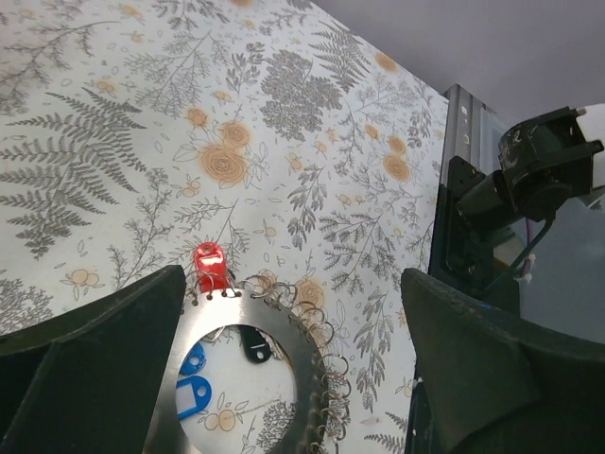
1. Pixel column 16, row 321 or pixel column 145, row 185, which one's closer?
1. pixel column 16, row 321
2. pixel column 145, row 185
1
2. Find the depth of pixel column 238, row 416.
1. 1151 mm
2. 531 mm
3. 245 mm
3
3. Identify whichever of pixel column 174, row 421 and pixel column 512, row 340 lies farther from the camera.
1. pixel column 512, row 340
2. pixel column 174, row 421
2
4. Could you check if pixel column 206, row 32 is closer to the camera than 890 mm?
1. No
2. Yes
2
5. Can you tell how far pixel column 332, row 208 is from the camera?
1. 546 mm
2. 373 mm
2
6. What distance separates pixel column 174, row 421 from pixel column 206, row 32?
1. 1827 mm
2. 847 mm
3. 393 mm
4. 182 mm
3
7. Pixel column 16, row 321 to pixel column 512, row 340, how far?
1. 255 mm
2. 487 mm
1
